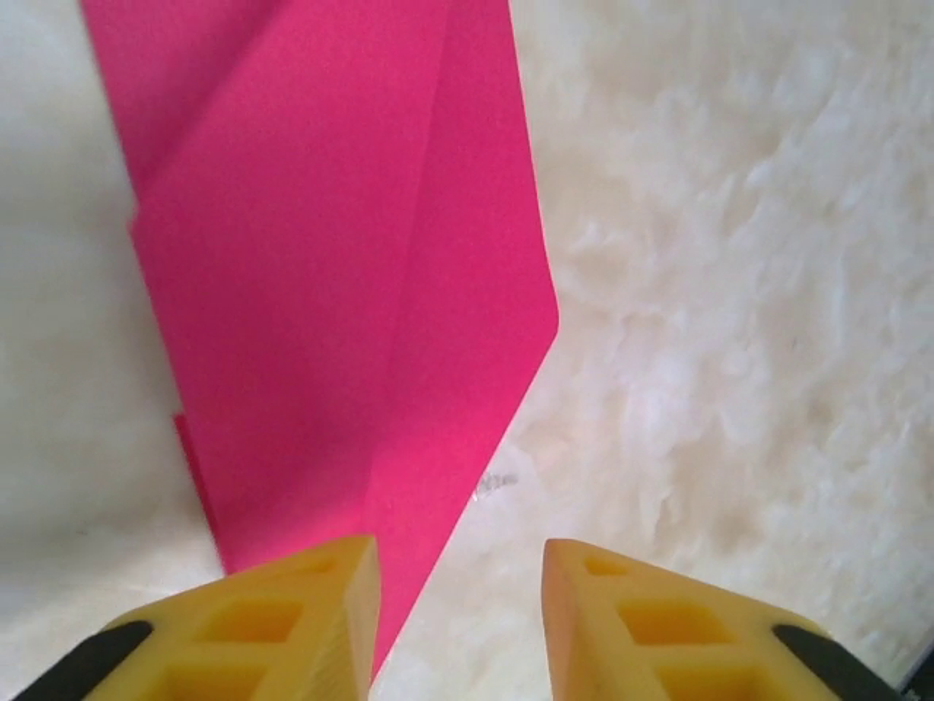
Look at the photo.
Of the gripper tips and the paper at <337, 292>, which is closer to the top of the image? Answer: the paper at <337, 292>
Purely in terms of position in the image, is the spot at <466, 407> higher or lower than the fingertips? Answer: higher
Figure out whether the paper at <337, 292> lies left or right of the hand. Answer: left
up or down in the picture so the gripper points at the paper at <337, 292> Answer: up
